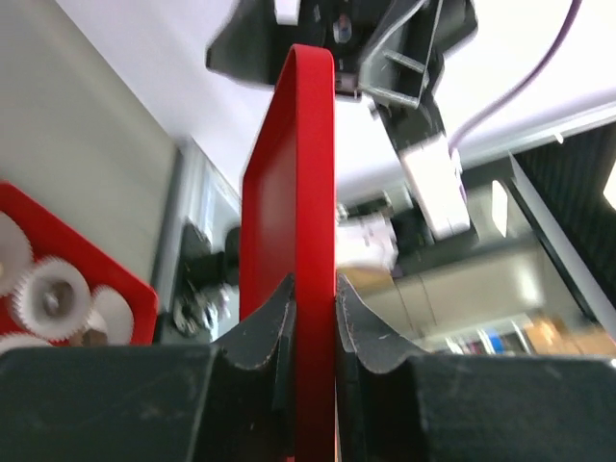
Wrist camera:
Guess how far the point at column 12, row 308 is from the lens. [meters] Depth: 0.307 m.
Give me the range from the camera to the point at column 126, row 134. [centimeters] That's 57.1 cm.
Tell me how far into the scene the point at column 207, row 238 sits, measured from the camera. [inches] I'd say 27.5 in.
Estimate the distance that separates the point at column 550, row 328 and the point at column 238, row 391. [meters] About 4.394 m.
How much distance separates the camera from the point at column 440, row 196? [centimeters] I'd estimate 48.4 cm.
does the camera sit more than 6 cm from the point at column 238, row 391 no
